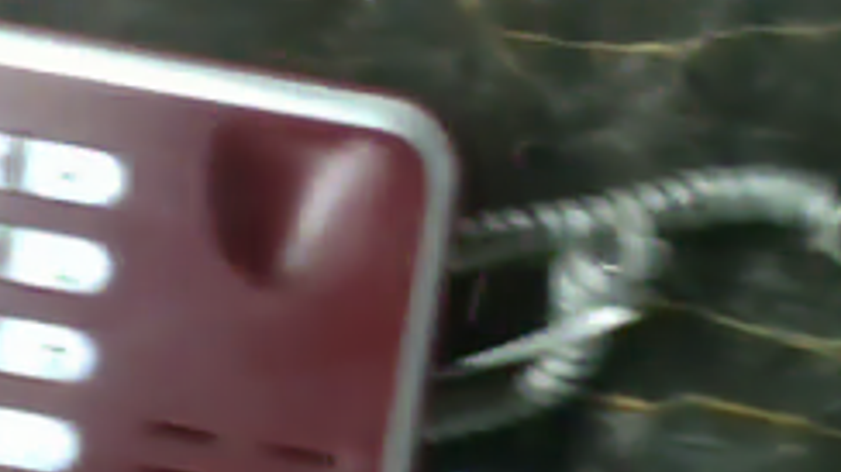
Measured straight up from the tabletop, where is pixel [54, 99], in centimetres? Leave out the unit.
4.2

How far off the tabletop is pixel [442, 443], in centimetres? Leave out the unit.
0.0

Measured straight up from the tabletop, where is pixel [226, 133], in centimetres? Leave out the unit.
4.2

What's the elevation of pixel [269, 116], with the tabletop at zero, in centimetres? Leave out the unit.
4.1

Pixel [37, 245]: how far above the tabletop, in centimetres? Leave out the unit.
4.5

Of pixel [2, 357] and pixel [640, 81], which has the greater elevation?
pixel [2, 357]

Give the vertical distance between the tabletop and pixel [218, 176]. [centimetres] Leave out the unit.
4.3

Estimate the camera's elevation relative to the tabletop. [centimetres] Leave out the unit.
35.0

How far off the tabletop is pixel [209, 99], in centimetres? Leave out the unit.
4.1

